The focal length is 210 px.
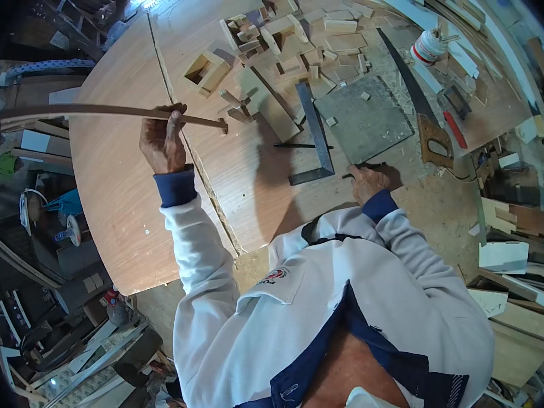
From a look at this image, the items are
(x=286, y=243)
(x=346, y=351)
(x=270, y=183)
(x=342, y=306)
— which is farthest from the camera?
(x=270, y=183)

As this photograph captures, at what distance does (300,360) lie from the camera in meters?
0.135

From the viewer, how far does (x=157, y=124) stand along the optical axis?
0.281 m

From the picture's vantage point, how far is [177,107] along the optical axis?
302mm

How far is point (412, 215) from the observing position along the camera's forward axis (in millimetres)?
1177

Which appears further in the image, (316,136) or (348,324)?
(316,136)

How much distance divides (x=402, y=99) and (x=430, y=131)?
11.5cm

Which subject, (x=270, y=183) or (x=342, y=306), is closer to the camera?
(x=342, y=306)

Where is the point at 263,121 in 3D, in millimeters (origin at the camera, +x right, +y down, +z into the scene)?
(-23, -217, 520)

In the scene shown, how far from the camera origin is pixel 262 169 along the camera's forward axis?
1.789ft

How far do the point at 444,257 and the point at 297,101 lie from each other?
1.653 meters

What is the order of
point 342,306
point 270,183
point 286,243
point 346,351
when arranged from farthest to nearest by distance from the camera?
point 270,183 > point 286,243 > point 342,306 > point 346,351

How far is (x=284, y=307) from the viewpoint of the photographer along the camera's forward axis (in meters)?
0.222

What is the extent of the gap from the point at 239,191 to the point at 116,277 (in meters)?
0.798

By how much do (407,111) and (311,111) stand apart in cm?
27.0

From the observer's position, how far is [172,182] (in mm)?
300

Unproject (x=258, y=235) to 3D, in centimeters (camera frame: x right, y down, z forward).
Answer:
(-3.8, 8.8, 57.8)

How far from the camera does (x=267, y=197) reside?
552mm

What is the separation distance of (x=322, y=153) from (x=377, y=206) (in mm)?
189

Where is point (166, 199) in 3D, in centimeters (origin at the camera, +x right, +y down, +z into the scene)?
(-17.2, -0.8, 30.9)

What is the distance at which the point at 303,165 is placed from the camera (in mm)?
522

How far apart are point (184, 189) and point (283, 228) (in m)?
0.311

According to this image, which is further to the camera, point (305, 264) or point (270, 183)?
point (270, 183)
